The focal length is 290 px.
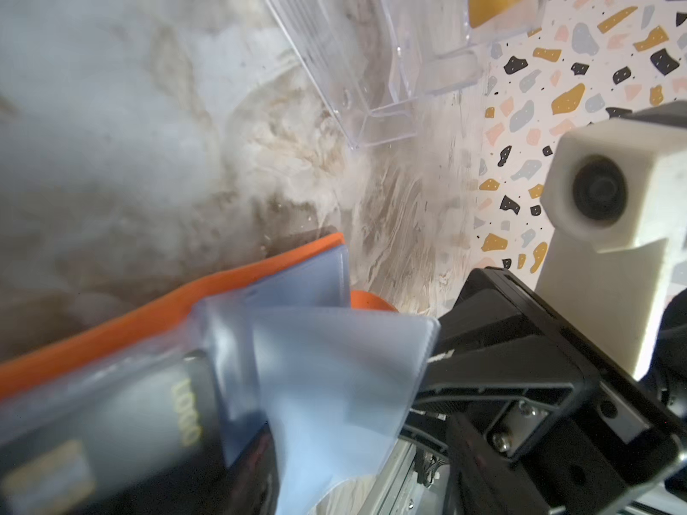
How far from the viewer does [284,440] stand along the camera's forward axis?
9.6 cm

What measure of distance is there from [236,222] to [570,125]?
0.730 meters

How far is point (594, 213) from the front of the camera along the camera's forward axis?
8.9 centimetres

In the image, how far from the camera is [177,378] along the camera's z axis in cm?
6.2

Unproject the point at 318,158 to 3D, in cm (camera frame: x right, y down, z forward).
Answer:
(-1.0, -3.7, 12.0)

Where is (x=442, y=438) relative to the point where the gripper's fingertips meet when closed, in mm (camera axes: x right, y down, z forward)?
(35, 15, 22)

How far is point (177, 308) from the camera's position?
0.230 ft

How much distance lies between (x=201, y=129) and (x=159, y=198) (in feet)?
0.066

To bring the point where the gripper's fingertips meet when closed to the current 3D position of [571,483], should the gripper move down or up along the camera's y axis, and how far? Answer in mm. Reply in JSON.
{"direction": "down", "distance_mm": 27}

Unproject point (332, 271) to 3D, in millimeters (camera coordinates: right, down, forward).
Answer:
(-4, 6, 126)

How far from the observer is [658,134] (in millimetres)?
73

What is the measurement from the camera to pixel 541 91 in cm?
58.5

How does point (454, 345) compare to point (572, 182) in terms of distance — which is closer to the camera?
point (572, 182)

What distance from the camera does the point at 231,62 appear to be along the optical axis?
0.084m

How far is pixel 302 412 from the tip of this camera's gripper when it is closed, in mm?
22

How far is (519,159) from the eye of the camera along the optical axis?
0.609m

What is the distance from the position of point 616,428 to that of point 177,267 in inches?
5.96

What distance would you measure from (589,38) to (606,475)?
75.8 cm

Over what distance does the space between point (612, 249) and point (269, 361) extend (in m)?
0.110

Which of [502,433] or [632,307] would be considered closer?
[632,307]

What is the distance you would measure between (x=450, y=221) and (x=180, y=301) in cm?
34.8

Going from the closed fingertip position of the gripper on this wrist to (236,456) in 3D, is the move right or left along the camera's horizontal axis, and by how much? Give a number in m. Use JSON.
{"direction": "left", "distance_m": 0.036}

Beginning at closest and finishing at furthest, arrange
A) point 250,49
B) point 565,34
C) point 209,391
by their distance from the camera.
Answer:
point 209,391 → point 250,49 → point 565,34

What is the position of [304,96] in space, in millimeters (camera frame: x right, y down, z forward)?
(-14, -55, 110)

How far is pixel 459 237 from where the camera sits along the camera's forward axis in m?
0.447

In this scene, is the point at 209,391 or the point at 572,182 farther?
the point at 572,182

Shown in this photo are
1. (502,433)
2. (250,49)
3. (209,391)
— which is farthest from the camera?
(502,433)
